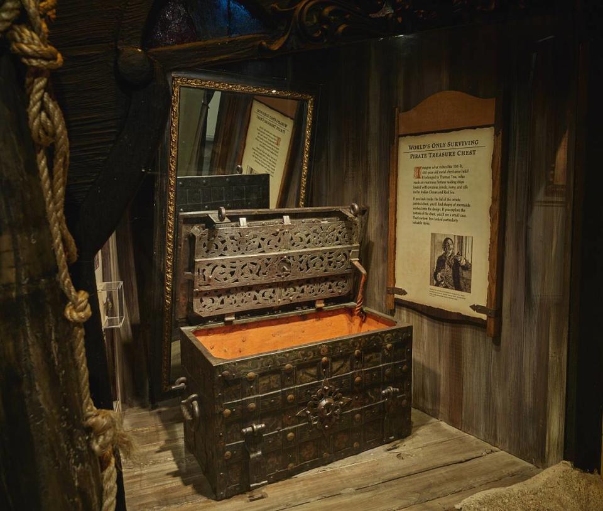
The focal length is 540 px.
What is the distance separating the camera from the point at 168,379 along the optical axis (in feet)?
8.48

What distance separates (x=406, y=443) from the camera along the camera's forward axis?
221 centimetres

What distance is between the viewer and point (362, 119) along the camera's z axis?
8.58 ft

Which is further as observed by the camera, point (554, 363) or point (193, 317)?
point (193, 317)

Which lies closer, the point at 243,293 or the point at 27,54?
the point at 27,54

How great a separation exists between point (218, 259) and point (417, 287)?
0.89m

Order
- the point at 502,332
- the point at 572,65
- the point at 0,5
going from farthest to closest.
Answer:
1. the point at 502,332
2. the point at 572,65
3. the point at 0,5

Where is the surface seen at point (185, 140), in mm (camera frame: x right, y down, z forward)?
(-508, -504, 2365)

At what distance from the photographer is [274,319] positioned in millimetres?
2396

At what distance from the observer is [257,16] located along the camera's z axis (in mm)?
1009

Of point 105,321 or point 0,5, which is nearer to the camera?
point 0,5

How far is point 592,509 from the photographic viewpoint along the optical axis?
5.59 feet

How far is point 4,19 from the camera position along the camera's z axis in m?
0.71

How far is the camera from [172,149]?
2348 mm

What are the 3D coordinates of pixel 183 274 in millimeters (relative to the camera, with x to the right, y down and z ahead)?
(-477, 76, 2172)

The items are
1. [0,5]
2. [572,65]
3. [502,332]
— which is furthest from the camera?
[502,332]

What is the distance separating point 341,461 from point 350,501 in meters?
0.28

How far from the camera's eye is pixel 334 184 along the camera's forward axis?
2773mm

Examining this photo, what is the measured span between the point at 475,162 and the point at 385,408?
104 centimetres

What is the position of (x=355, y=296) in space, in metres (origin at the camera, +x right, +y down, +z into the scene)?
(0.27, 0.20, 2.65)

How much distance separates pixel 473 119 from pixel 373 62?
67cm

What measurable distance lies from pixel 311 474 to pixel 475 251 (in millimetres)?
1061

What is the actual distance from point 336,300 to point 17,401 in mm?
1910
